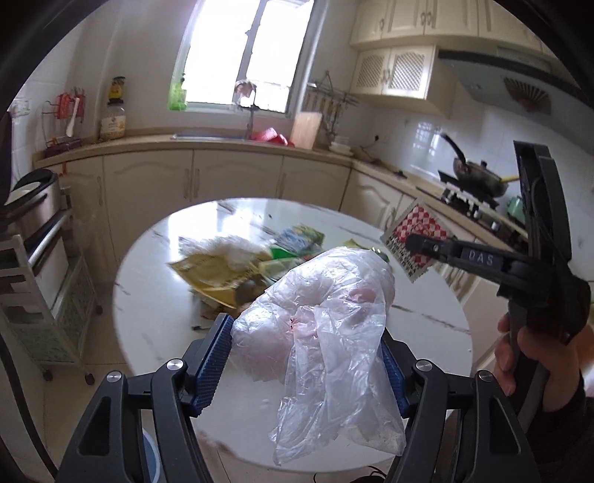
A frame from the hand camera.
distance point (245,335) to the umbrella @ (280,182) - no umbrella in this image
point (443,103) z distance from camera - 103.5 cm
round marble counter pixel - (155,315)
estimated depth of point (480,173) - 74.5 cm
